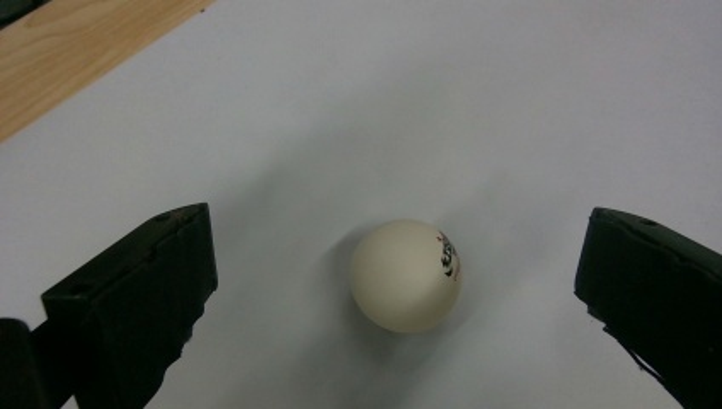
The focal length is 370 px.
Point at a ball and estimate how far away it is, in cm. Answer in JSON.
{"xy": [406, 275], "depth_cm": 11.8}
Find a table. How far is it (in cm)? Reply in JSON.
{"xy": [511, 103], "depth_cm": 17.8}
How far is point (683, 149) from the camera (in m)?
0.169
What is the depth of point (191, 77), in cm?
18.8
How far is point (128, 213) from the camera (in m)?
0.166
